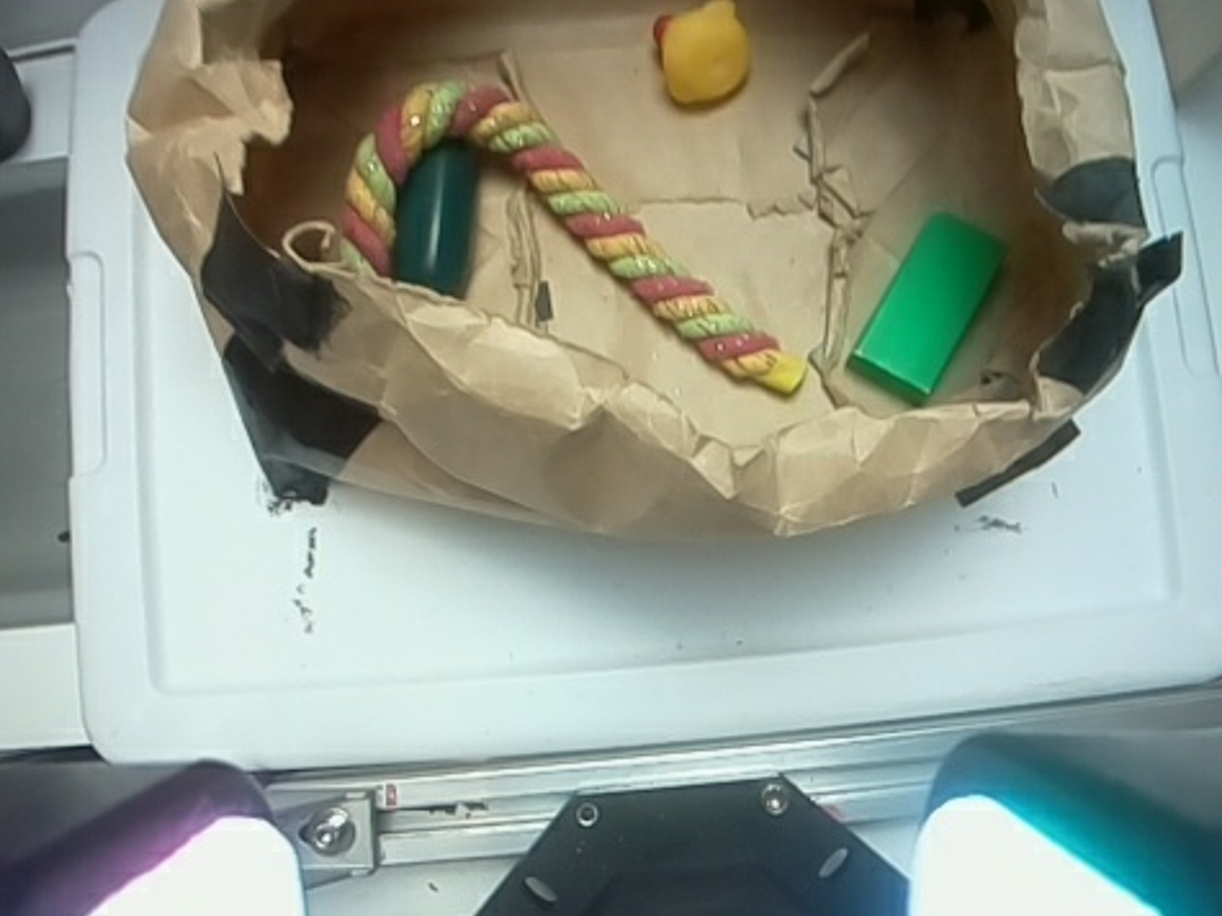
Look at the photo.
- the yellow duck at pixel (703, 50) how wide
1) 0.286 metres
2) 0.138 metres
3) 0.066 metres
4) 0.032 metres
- 4)
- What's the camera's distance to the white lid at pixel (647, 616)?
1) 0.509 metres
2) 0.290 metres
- 2)
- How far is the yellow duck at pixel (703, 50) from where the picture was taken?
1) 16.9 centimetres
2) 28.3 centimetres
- 2)
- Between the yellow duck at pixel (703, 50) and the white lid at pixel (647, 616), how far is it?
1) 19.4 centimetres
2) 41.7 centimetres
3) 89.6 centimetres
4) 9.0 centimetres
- 1)
